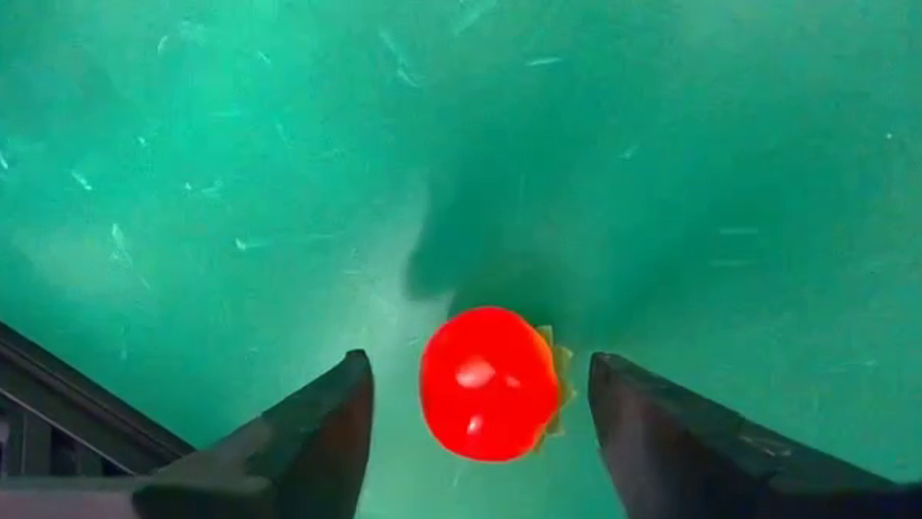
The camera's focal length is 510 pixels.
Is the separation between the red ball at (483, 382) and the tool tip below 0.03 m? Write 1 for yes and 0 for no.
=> 1
